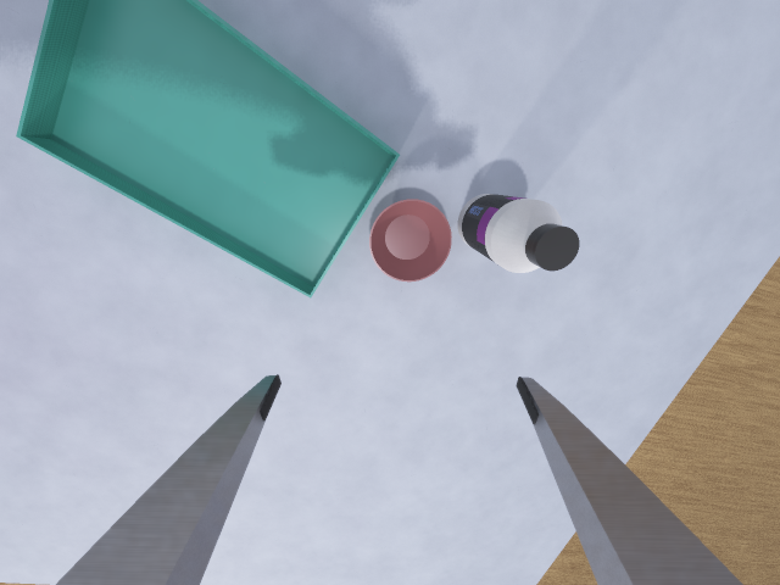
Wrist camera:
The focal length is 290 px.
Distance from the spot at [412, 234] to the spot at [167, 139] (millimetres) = 238
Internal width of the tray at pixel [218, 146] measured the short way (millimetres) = 156
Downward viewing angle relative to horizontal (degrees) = 68
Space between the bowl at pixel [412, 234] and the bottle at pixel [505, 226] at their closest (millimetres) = 14
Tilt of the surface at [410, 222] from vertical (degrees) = 89
